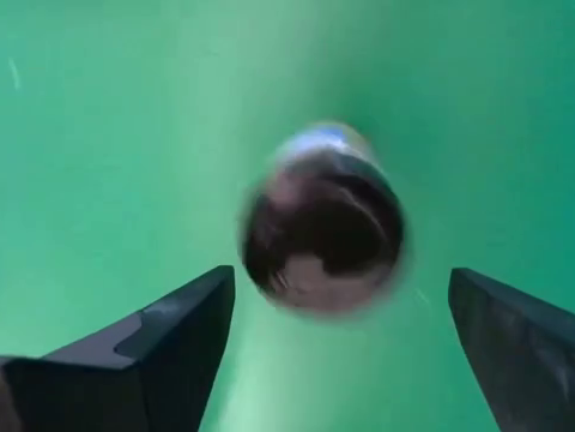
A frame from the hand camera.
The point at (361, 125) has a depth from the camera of 19.2 cm.
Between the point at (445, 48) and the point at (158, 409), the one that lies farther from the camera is the point at (445, 48).
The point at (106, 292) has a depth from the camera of 23.9 cm.
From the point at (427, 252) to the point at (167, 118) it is 15.6 cm.
